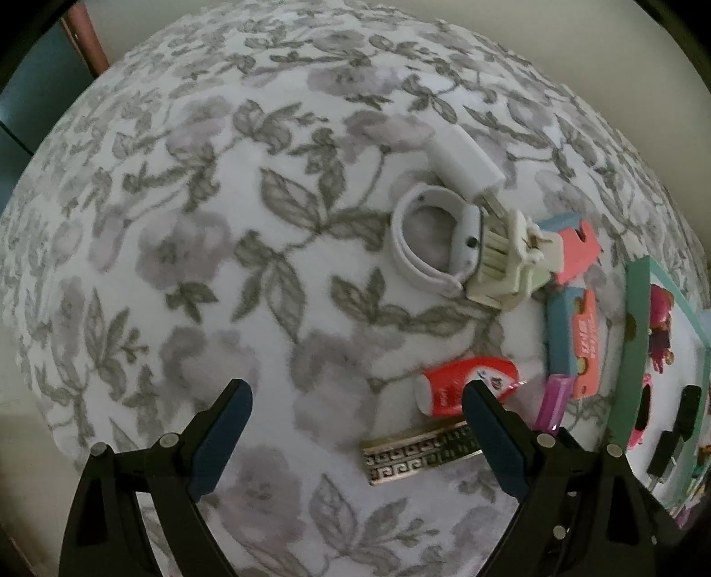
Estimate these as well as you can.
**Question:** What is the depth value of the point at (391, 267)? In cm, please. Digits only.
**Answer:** 15.1

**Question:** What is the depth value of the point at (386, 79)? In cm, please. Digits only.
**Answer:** 18.7

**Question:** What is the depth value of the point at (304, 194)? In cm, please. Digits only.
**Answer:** 16.0

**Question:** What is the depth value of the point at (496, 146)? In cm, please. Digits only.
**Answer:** 18.1

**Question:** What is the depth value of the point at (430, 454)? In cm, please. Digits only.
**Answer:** 11.3

